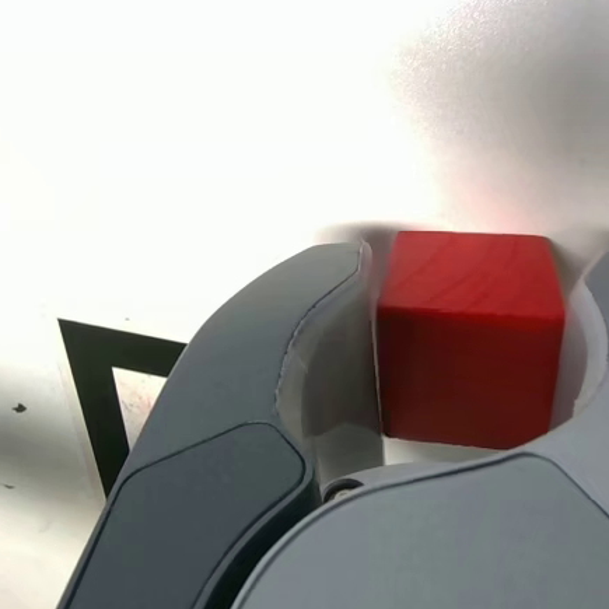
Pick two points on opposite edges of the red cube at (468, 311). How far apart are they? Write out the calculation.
Physical size ~ 5.5 cm
Edge pixels: (463, 445), (472, 233)
Size in the image = sqrt((472 - 463)**2 + (445 - 233)**2) = 212 px
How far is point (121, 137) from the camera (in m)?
0.153
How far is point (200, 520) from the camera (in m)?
0.065
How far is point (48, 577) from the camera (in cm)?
30.4
